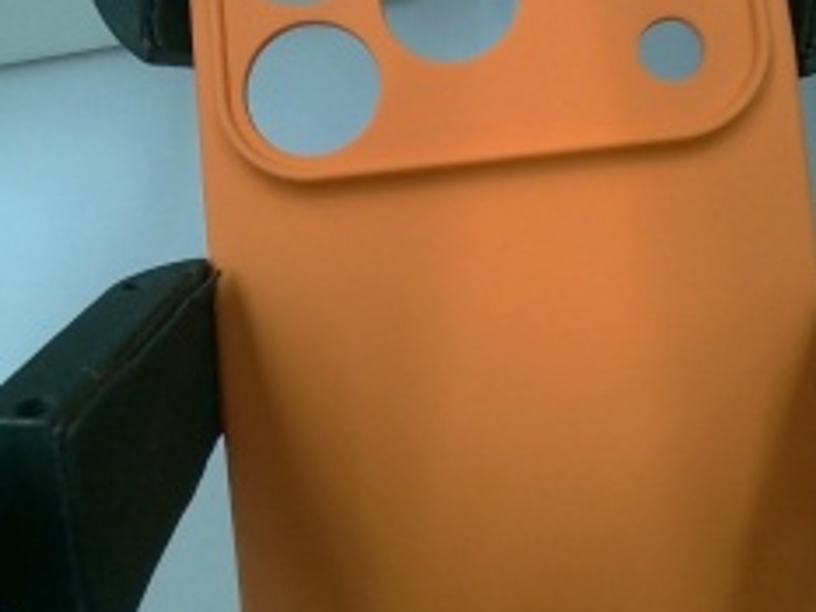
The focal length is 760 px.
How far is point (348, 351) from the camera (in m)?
0.086
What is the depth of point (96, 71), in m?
0.311
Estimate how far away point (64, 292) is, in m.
0.266
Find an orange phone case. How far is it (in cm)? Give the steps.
Location: (530, 431)
Edge pixels: (220, 288), (814, 237)
Size in the image = √((814 - 220)² + (288 - 237)²) = 596 px
Actual size ≈ 6.6 cm
Depth = focal length · actual size / size in the image = 760 · 6.6 / 596 = 8.4 cm
